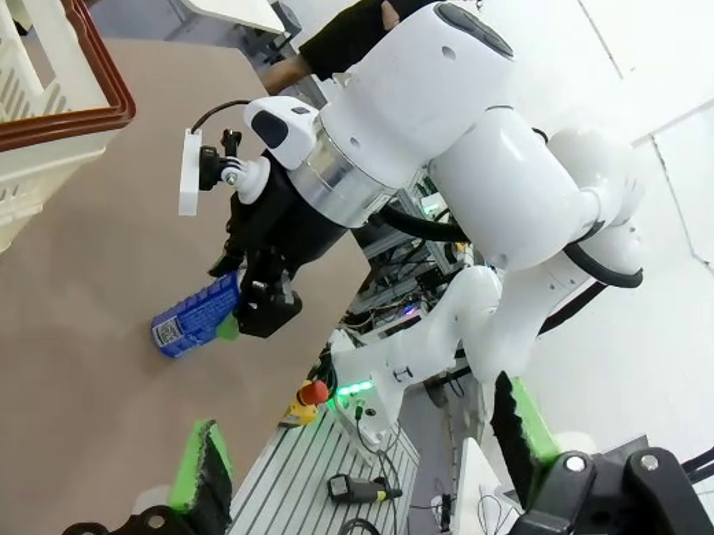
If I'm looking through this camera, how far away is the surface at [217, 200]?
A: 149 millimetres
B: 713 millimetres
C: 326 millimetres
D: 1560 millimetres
B
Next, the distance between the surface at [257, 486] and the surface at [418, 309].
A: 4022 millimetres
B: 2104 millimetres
B
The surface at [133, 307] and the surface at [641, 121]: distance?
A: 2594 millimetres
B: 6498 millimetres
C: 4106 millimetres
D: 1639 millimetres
C
